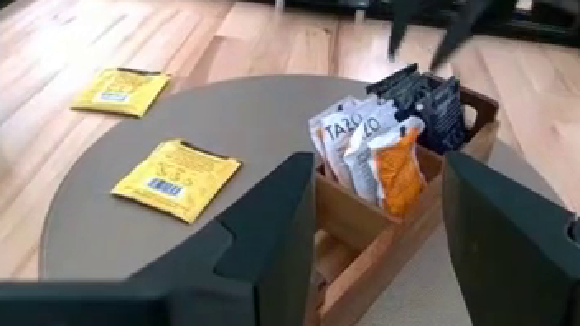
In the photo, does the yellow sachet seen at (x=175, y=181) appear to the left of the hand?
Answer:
Yes
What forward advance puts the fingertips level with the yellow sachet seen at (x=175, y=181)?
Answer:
Approximately 24.2 centimetres.
